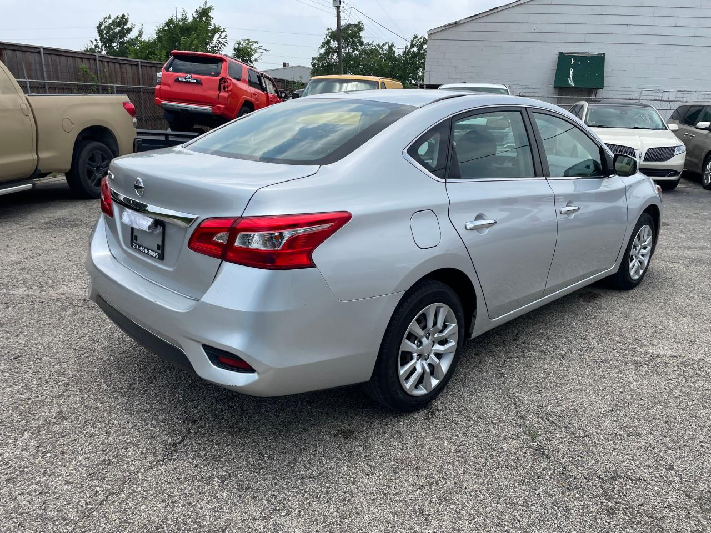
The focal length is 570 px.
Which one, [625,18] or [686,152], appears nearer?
[686,152]

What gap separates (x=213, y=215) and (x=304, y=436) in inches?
44.9

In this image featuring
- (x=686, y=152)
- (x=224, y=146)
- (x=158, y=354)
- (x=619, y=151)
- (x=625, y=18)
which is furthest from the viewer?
(x=625, y=18)

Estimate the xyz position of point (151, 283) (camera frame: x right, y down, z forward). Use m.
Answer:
(-0.93, 0.08, 2.59)

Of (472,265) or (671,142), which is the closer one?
(472,265)

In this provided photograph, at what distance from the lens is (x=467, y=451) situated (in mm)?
2609

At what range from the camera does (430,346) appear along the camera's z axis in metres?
2.84

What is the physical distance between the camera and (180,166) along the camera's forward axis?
2.65 meters

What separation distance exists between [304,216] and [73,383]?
1.74 metres

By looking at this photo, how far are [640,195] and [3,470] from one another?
4.61 metres

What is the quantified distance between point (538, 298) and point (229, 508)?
7.62ft

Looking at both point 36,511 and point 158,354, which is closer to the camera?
point 36,511

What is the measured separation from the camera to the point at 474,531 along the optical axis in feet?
7.00

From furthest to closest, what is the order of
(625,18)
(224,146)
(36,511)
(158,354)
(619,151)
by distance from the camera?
(625,18), (619,151), (224,146), (158,354), (36,511)

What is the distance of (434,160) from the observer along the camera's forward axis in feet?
9.37

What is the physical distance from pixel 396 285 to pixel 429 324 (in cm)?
41

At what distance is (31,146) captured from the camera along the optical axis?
21.3 ft

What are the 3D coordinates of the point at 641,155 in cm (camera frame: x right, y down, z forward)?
(506, -196, 1000)

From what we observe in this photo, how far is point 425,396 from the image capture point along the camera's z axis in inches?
113

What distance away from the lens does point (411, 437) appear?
270 cm

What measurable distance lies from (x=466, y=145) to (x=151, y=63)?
61.2 ft

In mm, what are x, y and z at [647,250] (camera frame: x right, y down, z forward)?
(2582, -140, 5000)

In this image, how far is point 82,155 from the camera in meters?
7.23
